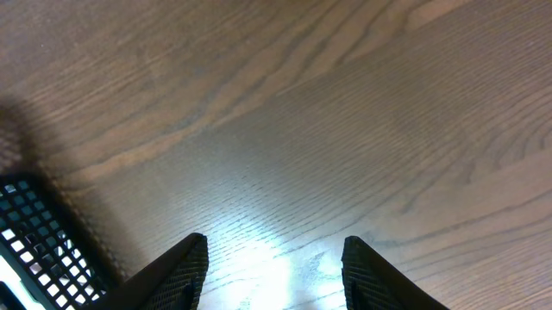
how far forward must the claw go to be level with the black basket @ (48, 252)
12.4 cm

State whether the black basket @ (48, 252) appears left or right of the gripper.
Left

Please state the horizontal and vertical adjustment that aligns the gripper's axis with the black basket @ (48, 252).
Left by 21.1 cm and down by 12.1 cm

